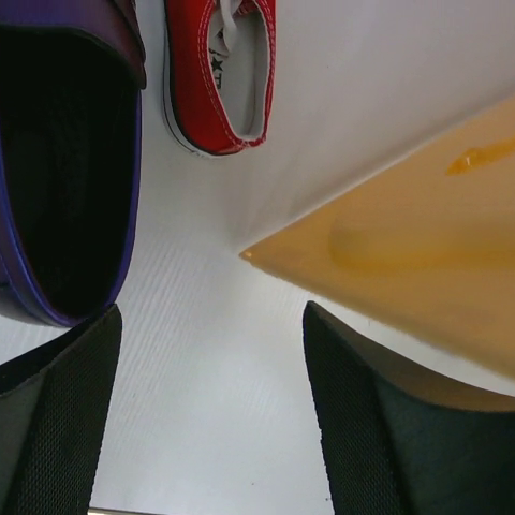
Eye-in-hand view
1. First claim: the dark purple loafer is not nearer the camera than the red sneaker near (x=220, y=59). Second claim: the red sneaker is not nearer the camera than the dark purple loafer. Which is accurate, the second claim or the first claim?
the second claim
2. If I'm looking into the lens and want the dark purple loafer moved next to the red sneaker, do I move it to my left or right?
left
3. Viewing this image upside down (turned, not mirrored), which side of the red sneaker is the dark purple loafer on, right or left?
right
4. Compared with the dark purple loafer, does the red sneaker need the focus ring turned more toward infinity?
yes
